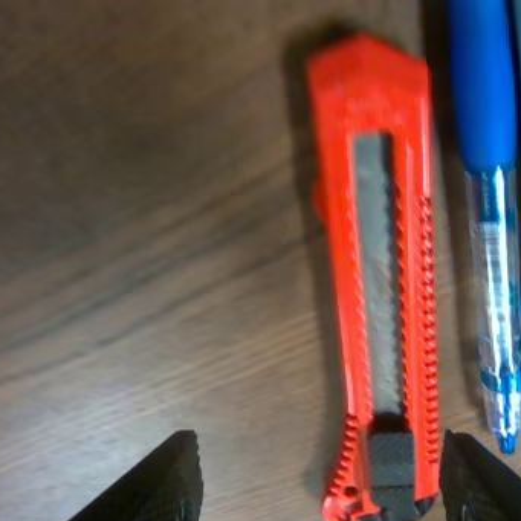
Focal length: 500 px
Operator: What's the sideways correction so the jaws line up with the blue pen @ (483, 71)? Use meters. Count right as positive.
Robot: 0.031
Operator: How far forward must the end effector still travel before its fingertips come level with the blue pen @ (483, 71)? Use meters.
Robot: 0.034
